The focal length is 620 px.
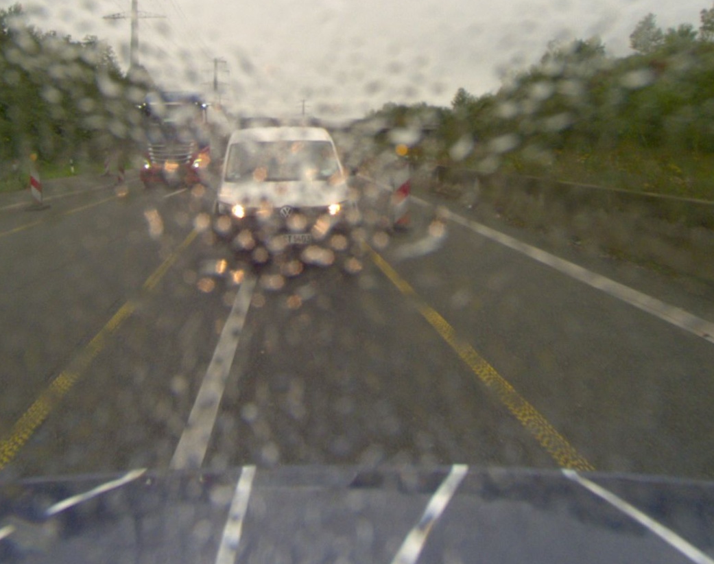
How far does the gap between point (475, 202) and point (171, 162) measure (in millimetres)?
11955

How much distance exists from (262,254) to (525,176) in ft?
24.1

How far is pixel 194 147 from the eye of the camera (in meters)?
21.9

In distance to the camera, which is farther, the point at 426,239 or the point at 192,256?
the point at 426,239

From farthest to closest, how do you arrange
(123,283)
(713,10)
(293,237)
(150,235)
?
1. (713,10)
2. (150,235)
3. (123,283)
4. (293,237)

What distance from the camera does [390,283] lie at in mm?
7650

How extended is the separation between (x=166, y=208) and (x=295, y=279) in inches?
387

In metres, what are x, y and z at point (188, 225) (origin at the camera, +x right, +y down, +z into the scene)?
(-3.55, -1.12, 12.54)

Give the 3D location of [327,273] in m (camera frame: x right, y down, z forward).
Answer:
(-0.45, -0.13, 8.19)

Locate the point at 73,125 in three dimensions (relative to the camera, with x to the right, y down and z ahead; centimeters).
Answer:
(-2299, -1215, 4597)

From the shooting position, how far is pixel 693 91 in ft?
193

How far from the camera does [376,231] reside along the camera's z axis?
1178cm

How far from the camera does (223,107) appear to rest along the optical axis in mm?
29814

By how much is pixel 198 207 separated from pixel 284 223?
10231 millimetres

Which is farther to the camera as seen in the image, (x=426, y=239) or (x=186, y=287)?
(x=426, y=239)

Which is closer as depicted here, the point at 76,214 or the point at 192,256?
the point at 192,256

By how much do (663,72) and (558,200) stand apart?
66767 mm

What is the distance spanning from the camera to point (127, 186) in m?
25.2

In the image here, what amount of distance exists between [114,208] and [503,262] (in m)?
11.6

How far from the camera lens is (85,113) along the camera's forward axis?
4979 centimetres

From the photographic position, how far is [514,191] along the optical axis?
12.8m

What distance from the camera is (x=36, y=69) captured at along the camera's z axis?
5133 cm

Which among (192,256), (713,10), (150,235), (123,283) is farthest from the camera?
(713,10)
